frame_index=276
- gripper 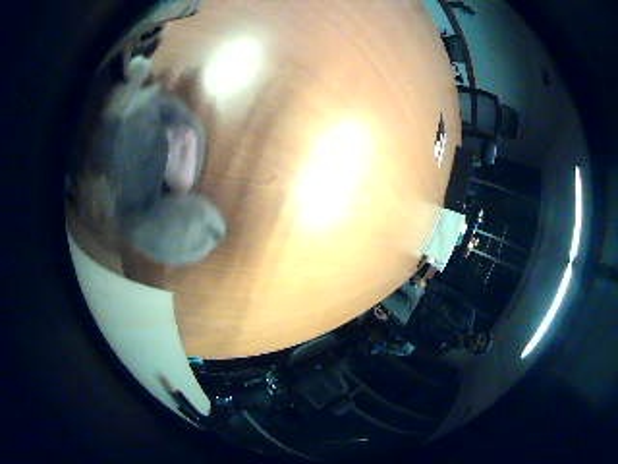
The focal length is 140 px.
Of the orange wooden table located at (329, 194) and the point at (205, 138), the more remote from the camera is the orange wooden table located at (329, 194).
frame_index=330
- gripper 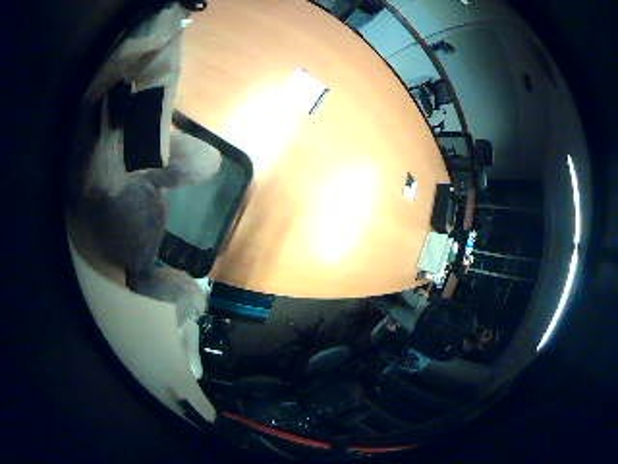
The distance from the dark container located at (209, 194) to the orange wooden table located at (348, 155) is 0.504 m.
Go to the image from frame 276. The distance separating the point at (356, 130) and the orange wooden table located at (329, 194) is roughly 0.085 m.
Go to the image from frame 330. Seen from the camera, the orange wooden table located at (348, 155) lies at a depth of 0.569 m.
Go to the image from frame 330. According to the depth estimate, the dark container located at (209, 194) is 0.329 m from the camera.
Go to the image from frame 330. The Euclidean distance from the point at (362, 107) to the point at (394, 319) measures 1.710 m.
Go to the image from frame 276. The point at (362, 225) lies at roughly 0.231 m from the camera.
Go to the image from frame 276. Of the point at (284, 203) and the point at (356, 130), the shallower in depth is the point at (284, 203).
